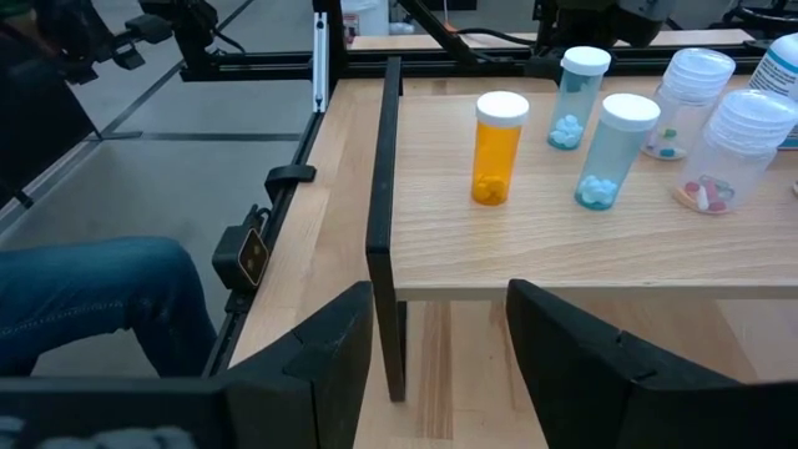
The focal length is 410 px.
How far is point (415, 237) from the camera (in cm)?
22.5
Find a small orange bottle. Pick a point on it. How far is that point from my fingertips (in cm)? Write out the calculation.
Where the fingertips would meet: pixel (440, 294), depth ≈ 10.9 cm
Small orange bottle: pixel (503, 106), depth ≈ 20.5 cm
Forward = object depth − fingertip depth = 20.5 − 10.9 = 9.6 cm
Right of the fingertips ≈ 4.1 cm
Down from the fingertips ≈ -7.9 cm
Total distance = √(forward² + right² + down²) = √(9.6² + 4.1² + (-7.9)²) = 13.1 cm
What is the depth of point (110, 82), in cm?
255.5
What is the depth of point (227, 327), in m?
0.356
